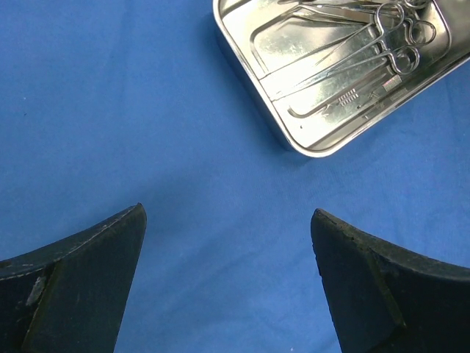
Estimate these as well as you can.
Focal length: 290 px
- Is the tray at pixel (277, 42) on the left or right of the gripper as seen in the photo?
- right
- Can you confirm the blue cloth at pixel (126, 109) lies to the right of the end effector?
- no
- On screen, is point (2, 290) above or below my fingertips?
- below
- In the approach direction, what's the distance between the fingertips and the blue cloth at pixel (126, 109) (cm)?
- about 11.4 centimetres
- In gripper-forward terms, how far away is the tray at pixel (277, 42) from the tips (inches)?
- about 7.4 inches
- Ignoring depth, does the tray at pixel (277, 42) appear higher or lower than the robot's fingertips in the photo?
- higher
